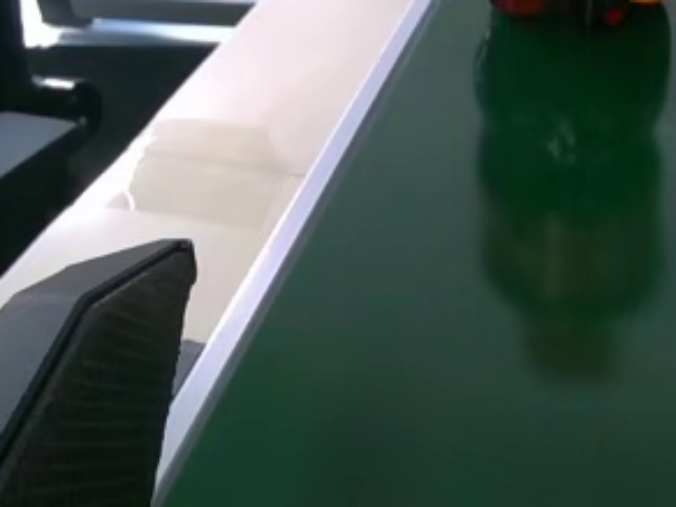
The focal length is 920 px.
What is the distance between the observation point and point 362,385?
0.156 meters

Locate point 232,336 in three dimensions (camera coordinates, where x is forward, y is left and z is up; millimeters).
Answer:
(170, 19, -15)

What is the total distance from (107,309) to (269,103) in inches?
12.31

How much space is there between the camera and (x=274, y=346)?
16.6 cm

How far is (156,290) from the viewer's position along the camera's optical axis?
9.4 centimetres

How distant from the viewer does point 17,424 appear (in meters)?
0.066

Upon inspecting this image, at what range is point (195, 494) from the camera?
143mm

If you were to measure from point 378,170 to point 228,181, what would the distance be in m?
0.149

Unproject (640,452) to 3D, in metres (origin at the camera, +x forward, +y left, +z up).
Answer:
(0.138, -0.046, -0.030)

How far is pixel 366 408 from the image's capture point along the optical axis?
15.2 cm

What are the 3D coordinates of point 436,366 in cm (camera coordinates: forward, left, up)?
(15.6, -1.7, -1.9)

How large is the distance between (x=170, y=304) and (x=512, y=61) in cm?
16.2

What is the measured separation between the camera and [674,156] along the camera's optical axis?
196 millimetres

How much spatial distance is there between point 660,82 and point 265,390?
0.427ft

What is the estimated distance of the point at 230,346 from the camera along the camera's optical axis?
0.551ft

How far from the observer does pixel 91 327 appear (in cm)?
7.7
